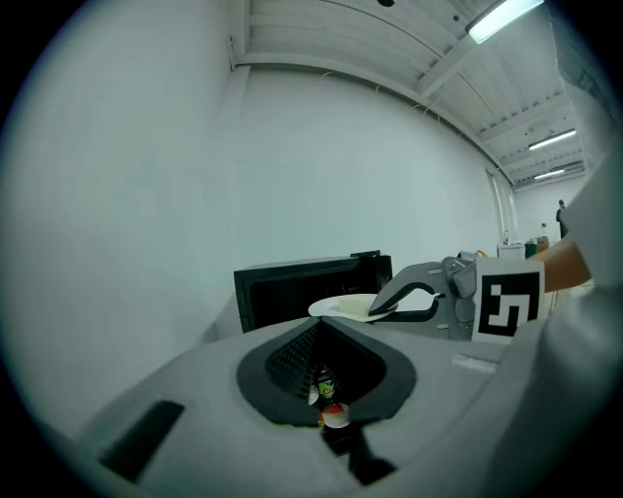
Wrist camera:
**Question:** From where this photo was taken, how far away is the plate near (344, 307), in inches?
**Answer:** 9.4

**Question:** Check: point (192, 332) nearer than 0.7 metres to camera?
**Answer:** yes

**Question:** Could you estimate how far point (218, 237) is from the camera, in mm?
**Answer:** 684

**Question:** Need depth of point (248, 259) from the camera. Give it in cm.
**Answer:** 72.3

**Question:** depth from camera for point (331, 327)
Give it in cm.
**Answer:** 9.5

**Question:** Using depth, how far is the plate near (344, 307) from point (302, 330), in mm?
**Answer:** 166

